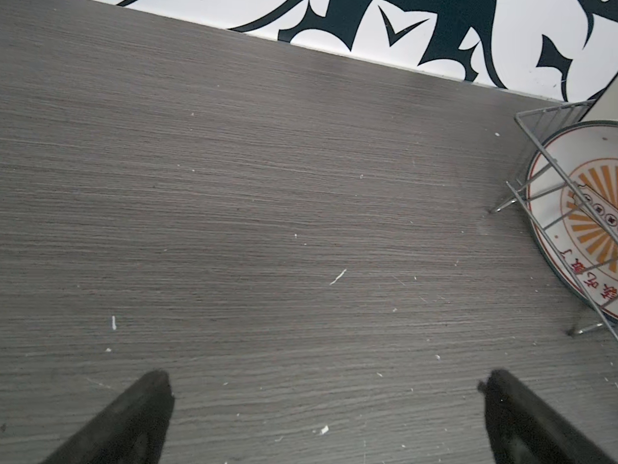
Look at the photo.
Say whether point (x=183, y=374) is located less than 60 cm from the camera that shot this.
Yes

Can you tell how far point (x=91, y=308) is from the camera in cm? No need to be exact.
Depth: 26 cm.

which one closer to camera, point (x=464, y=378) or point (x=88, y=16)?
Point (x=464, y=378) is nearer.

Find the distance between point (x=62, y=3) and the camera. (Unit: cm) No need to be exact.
39 cm or so.

